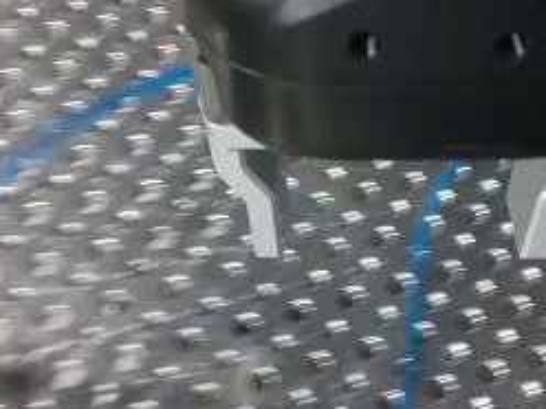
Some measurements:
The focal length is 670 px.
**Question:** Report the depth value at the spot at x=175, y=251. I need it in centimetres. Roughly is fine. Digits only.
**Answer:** 25

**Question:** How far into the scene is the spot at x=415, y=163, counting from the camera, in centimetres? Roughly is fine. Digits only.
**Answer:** 27

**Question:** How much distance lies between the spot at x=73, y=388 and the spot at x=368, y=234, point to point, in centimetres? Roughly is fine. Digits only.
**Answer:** 12

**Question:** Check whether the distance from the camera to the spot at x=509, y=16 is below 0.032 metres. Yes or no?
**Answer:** no

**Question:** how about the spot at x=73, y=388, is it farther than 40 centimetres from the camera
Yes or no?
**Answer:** no

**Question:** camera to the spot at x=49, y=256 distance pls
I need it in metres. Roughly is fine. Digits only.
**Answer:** 0.25

